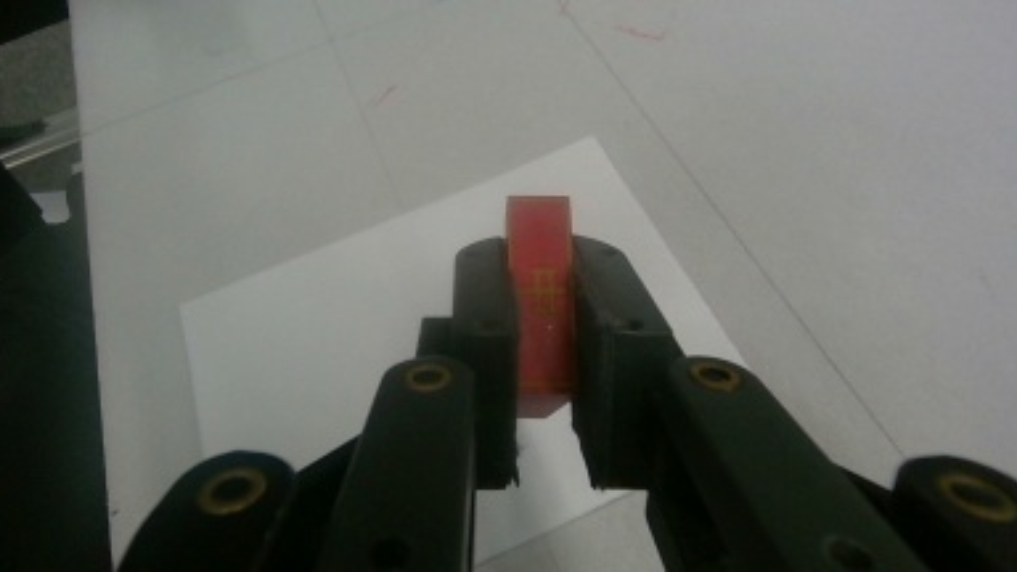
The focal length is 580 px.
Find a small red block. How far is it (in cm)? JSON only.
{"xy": [541, 282], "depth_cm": 9.5}
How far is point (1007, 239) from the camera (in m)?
0.169
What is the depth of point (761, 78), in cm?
20.6
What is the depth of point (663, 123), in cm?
20.1
